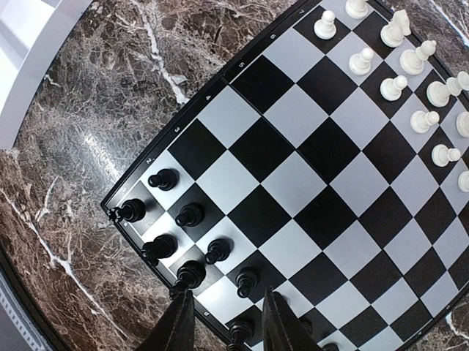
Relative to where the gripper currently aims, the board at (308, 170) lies 5.2 centimetres right and 2.3 centimetres up.
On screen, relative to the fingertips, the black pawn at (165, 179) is higher.
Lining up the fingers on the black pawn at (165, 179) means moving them 4.3 centimetres left and 1.3 centimetres up.
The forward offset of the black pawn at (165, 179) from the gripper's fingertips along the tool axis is 8.9 centimetres.
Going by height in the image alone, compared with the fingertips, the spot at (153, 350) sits lower.
